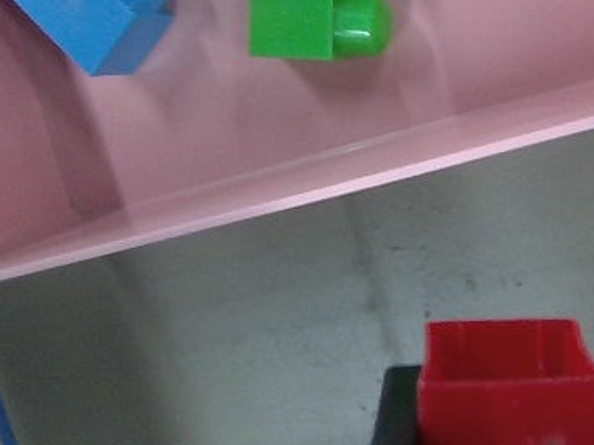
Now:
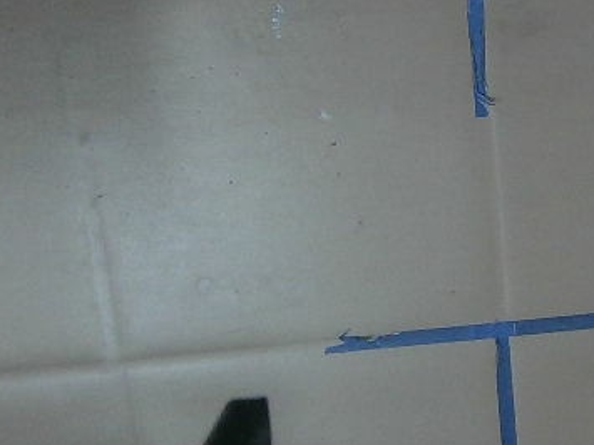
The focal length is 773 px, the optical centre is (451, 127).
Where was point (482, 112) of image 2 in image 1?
out of view
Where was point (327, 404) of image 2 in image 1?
out of view
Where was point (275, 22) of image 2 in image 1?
out of view
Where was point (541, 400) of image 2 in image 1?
out of view
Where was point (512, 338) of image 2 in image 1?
out of view
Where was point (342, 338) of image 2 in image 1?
out of view
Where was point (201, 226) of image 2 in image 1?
out of view
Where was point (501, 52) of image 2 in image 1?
out of view
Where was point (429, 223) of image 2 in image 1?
out of view
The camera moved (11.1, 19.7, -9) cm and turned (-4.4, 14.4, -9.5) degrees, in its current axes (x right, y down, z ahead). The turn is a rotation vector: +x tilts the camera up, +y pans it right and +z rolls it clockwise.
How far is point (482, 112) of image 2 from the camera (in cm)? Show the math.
Same point in image 1: out of view, so can't triangulate
Estimated depth ≈ 47.4 cm
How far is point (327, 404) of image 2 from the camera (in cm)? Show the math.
Same point in image 1: out of view, so can't triangulate
Estimated depth ≈ 50.3 cm
